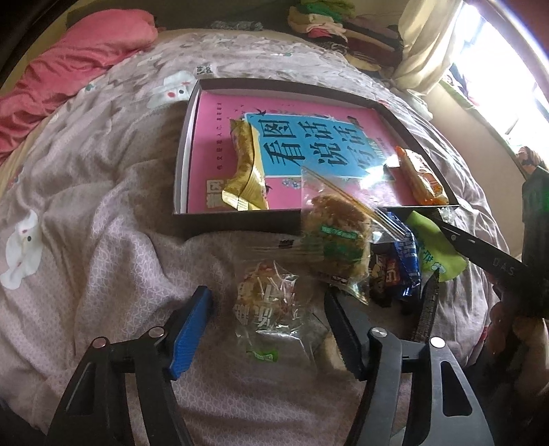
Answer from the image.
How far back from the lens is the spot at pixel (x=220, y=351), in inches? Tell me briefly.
4.1 in, roughly.
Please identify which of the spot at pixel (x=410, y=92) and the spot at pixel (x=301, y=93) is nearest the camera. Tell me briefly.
That's the spot at pixel (x=301, y=93).
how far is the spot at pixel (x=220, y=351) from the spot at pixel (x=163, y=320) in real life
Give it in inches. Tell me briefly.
That's roughly 1.4 in.
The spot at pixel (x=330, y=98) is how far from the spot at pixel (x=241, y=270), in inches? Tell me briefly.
approx 11.9 in
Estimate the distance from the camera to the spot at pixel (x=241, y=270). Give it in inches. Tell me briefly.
5.0 in.
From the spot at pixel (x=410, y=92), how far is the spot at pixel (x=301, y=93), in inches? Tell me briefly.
Roughly 54.4 in.
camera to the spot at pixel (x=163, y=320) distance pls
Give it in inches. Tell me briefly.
About 3.9 in from the camera.
